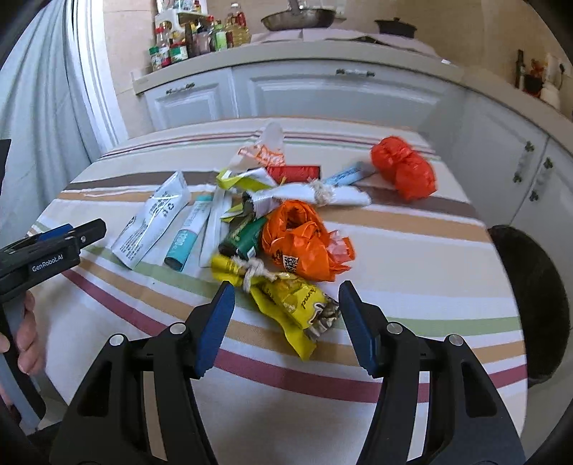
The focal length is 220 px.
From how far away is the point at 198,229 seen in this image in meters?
0.174

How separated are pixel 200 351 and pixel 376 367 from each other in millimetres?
63

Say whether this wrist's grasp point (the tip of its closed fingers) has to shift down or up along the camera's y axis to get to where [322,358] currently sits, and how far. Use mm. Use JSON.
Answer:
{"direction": "down", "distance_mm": 32}

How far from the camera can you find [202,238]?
17.3 cm

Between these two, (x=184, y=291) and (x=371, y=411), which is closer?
(x=371, y=411)

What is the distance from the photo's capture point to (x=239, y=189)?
169mm

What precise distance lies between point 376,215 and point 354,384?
13.6 centimetres

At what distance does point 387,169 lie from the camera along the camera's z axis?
193mm

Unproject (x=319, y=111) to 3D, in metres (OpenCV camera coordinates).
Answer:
(0.106, -0.396, 0.648)

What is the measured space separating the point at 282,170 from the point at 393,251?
0.392 ft

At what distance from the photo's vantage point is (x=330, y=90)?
0.590m

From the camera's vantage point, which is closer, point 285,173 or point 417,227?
point 417,227

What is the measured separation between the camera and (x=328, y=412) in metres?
0.081

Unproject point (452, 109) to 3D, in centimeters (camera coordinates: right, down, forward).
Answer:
(57.6, -42.5, 52.2)

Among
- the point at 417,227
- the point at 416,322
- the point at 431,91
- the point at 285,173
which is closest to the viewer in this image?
the point at 416,322

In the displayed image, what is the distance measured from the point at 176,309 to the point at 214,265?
42mm

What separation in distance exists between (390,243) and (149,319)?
18.5 cm

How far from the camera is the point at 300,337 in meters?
0.109

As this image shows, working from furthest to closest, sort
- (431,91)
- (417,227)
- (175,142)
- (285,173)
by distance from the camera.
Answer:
1. (431,91)
2. (175,142)
3. (285,173)
4. (417,227)

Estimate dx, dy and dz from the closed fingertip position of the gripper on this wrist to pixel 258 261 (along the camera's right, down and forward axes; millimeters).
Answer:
(-19, -18, 1)

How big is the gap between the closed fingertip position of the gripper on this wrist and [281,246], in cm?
2.7

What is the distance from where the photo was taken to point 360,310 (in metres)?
0.087

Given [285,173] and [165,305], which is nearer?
[165,305]

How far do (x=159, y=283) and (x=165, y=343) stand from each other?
3.71 inches

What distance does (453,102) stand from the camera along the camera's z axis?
1.649 feet

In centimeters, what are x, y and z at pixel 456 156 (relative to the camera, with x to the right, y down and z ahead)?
(62.7, -27.7, 60.8)

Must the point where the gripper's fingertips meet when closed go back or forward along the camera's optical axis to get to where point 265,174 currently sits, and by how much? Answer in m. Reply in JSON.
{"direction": "forward", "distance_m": 0.046}
